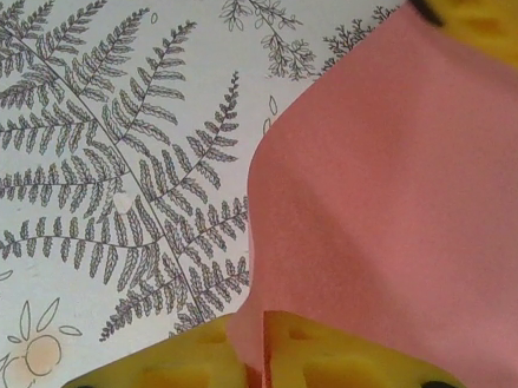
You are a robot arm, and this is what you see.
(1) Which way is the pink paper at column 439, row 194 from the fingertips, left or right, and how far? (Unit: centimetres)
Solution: 5.8 centimetres to the right
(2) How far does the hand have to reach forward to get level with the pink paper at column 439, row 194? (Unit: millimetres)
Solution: 56 millimetres
